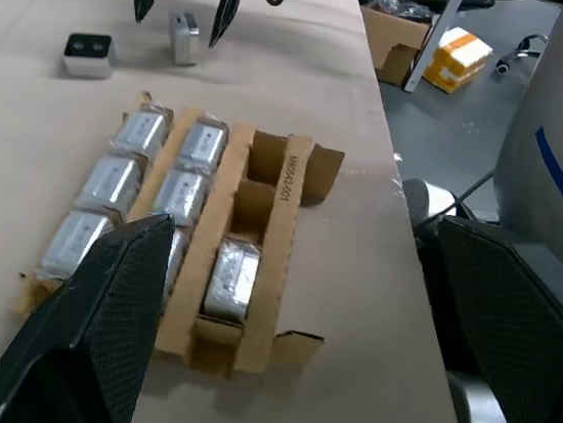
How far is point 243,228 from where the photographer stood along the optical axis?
291 millimetres

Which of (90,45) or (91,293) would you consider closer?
(91,293)

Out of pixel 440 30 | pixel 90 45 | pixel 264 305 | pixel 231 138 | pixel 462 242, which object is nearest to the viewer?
pixel 462 242

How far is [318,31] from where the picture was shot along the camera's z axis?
0.481m

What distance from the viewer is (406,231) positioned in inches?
12.93

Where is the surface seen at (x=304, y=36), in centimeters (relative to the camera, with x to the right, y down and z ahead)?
(2.7, -20.5, 46.8)

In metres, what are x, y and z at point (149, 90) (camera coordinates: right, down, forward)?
(-0.123, -0.113, 0.370)

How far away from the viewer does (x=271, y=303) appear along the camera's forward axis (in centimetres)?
23.4

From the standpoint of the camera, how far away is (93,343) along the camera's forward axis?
5.9 centimetres

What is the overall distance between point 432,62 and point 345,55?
54.47 inches

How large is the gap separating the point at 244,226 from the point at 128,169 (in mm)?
89

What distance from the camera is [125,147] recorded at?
26.5 cm

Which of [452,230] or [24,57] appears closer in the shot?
[452,230]

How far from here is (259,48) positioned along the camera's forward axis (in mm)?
437

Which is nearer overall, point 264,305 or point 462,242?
point 462,242

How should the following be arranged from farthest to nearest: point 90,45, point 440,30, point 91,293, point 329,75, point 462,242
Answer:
1. point 440,30
2. point 329,75
3. point 90,45
4. point 462,242
5. point 91,293

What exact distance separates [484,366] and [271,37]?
1.442 ft

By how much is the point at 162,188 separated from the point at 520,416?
218 millimetres

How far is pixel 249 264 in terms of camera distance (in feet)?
0.770

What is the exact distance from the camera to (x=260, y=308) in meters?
0.232

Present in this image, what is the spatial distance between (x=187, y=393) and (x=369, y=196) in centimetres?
20.6

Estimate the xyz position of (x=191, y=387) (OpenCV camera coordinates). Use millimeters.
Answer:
(-52, 102, 233)

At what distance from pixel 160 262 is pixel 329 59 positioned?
0.409 m
